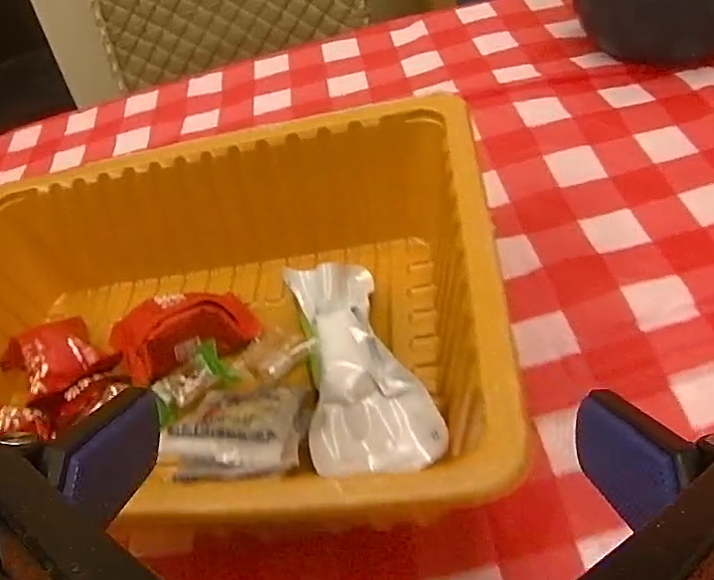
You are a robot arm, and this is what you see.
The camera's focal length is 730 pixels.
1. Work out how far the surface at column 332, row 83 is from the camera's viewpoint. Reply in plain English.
Roughly 522 mm.
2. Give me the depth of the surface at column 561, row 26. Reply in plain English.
That's 507 mm.
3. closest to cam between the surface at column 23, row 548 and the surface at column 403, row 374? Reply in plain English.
That's the surface at column 23, row 548.
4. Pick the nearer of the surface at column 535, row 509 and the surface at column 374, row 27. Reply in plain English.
the surface at column 535, row 509
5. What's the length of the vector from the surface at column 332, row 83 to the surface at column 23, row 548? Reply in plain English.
roughly 484 mm
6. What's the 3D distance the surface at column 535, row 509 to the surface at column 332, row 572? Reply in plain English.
Around 76 mm.
